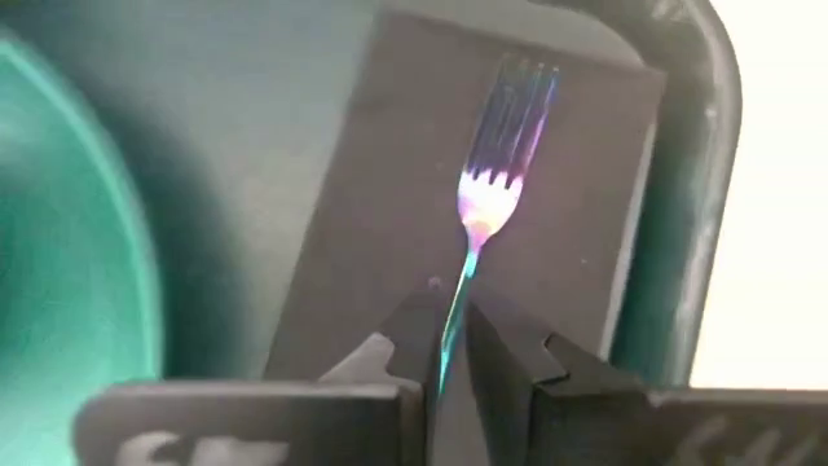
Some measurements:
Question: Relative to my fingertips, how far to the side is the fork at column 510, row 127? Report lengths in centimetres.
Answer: Something like 3.0 cm right.

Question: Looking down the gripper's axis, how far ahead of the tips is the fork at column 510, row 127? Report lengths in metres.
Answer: Around 0.083 m to go.

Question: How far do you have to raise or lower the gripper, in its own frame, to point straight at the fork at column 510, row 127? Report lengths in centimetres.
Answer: Move 3.5 cm up.

